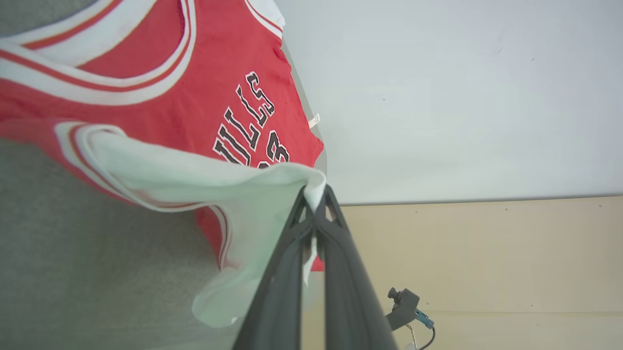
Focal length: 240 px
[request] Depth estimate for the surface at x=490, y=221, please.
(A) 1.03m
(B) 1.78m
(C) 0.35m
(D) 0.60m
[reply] (A) 1.03m
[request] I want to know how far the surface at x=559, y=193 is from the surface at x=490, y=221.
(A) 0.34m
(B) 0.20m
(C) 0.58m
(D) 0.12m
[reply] (A) 0.34m
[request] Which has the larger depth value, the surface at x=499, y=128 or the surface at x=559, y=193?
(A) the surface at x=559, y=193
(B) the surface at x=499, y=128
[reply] (A) the surface at x=559, y=193
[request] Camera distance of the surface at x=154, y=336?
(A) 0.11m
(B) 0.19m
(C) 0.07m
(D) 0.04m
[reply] (B) 0.19m
